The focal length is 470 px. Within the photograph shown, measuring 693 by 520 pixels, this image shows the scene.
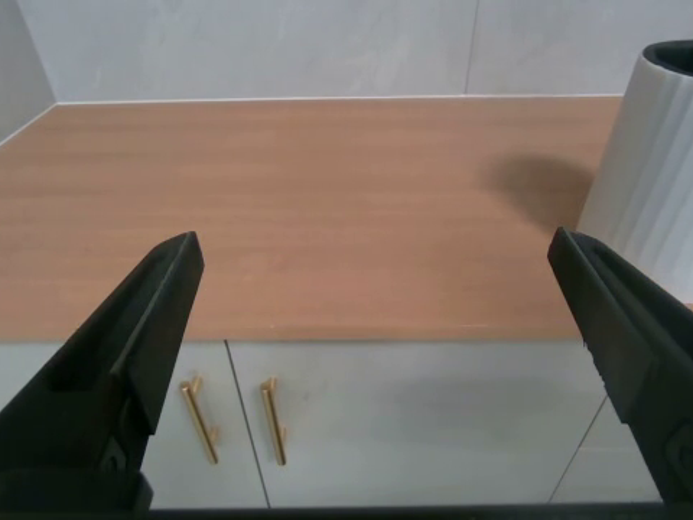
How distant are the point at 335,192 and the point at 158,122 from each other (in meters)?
0.41

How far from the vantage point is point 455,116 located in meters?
0.82

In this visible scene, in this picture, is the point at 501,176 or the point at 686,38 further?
the point at 686,38

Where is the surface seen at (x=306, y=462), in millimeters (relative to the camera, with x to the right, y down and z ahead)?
(-53, 269, 618)

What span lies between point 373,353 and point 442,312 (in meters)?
0.08

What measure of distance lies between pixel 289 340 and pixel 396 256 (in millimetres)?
145

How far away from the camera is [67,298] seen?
0.46m

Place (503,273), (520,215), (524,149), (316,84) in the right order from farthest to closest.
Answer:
(316,84), (524,149), (520,215), (503,273)

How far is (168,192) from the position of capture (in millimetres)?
616

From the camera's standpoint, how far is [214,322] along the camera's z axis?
427 millimetres

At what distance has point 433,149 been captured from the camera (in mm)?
711

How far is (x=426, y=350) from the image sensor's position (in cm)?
45.0

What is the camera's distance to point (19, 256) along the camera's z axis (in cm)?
51.3

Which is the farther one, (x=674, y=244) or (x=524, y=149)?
(x=524, y=149)

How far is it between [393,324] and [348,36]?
24.04 inches

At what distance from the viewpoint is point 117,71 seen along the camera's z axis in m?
0.87

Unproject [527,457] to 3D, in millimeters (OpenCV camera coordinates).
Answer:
(233, 254, 600)

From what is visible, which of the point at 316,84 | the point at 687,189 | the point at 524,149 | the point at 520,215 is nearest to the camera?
the point at 687,189

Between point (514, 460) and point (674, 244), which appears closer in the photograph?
point (674, 244)

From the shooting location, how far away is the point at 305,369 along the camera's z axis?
0.47 metres

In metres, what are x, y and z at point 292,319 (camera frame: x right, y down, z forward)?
(-0.049, 0.054, 0.426)

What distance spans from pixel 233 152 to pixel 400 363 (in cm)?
42.5

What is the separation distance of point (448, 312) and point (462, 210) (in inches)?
7.16
